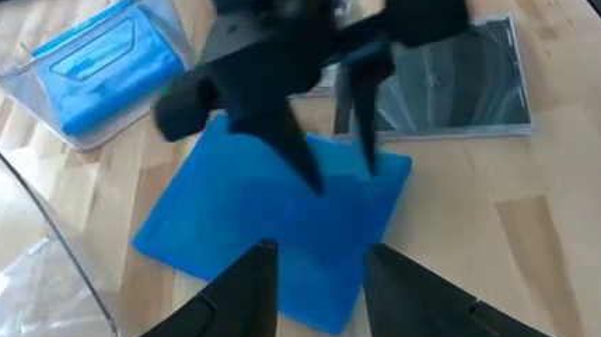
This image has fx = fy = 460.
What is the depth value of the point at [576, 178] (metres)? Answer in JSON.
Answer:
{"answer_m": 0.298}
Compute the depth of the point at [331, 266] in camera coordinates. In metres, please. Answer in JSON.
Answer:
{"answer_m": 0.296}
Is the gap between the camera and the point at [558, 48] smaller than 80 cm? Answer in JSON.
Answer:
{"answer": true}
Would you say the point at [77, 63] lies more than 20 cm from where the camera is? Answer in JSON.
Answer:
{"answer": true}
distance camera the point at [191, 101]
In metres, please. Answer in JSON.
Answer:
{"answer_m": 0.265}
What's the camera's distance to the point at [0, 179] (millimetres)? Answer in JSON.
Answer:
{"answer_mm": 435}
